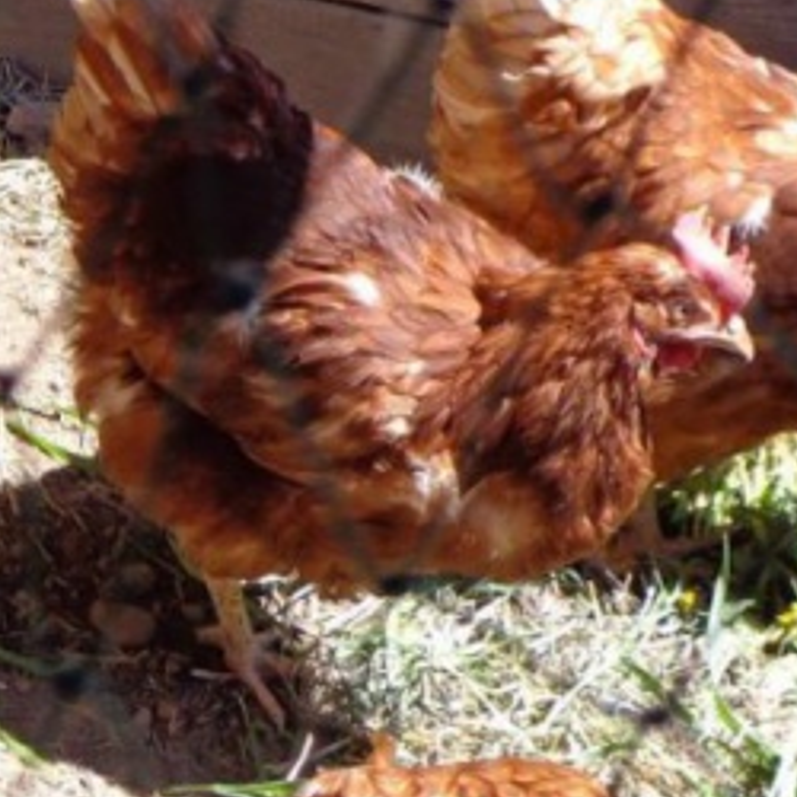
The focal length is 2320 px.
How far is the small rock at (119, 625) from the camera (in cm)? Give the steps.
Edge pixels: (90, 622), (157, 622)
Physical size ~ 8.0 cm
Size in pixels = 157 - 90 = 67 px
Depth = focal length * physical size / size in pixels = 2320 * 8.0 / 67 = 277.0 cm
